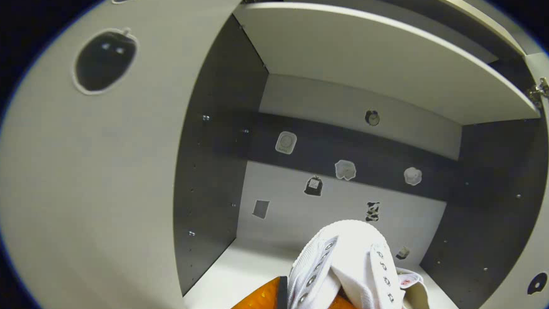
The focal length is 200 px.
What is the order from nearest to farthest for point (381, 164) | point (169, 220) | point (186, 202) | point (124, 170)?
point (124, 170) → point (169, 220) → point (186, 202) → point (381, 164)

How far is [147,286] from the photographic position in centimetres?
11.2

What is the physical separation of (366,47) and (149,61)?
257mm

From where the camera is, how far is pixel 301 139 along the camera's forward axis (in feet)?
1.314

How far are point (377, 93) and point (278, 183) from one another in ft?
0.994

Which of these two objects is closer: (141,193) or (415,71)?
(141,193)

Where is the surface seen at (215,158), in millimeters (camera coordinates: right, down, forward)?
(-82, 5, 272)

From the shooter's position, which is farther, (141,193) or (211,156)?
(211,156)

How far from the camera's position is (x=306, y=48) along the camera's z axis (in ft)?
0.899

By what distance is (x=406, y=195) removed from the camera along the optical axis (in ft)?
1.168

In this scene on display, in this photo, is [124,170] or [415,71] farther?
[415,71]

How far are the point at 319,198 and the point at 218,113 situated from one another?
0.909 feet

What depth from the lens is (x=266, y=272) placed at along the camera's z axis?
311 millimetres

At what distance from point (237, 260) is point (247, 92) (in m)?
0.353

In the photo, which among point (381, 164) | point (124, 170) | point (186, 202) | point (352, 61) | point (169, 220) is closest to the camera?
point (124, 170)

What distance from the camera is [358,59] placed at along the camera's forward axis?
266 mm

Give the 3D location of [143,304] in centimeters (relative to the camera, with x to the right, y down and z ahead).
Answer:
(-12.4, 14.0, 9.9)

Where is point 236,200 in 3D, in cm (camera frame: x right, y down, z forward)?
(-7.9, 10.5, 39.7)

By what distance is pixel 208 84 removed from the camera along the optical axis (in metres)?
0.201

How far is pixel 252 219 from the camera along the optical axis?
42.6cm

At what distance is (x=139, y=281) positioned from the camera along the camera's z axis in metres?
0.105

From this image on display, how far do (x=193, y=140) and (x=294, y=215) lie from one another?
0.295 m

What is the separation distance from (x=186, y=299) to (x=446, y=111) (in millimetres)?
613
